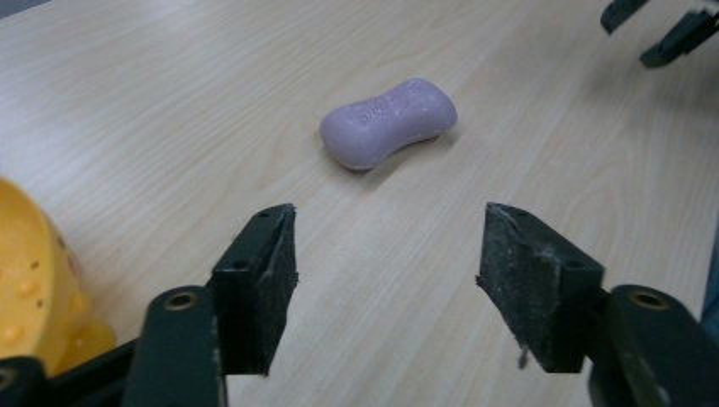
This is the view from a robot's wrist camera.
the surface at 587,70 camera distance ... 13.0 in
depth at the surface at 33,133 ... 10.2 in
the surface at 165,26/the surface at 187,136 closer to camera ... the surface at 187,136
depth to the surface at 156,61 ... 12.4 in
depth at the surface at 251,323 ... 2.8 in
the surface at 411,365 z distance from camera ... 6.8 in
